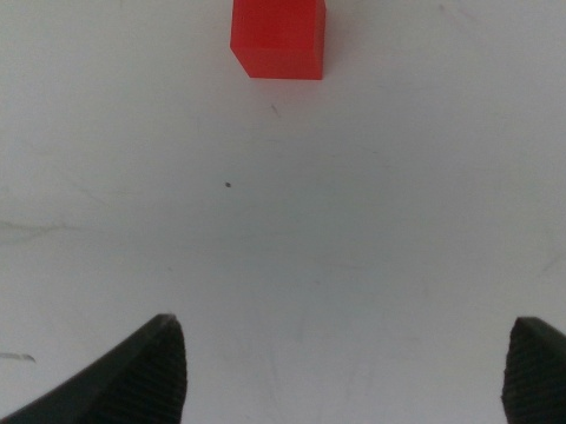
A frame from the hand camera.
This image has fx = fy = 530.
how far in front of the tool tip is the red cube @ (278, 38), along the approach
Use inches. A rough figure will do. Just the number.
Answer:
8
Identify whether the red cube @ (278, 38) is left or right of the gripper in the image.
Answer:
left
